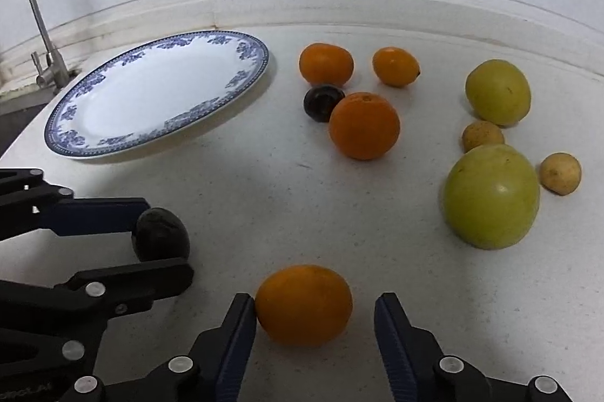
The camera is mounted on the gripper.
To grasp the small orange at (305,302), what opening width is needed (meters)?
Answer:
0.032 meters
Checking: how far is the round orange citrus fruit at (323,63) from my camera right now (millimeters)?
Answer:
219 millimeters
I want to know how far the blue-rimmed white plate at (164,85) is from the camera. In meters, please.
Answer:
0.257 meters
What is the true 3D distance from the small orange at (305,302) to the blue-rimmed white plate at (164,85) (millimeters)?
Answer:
246 millimeters
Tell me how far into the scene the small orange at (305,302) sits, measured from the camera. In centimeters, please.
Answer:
10.0 centimeters
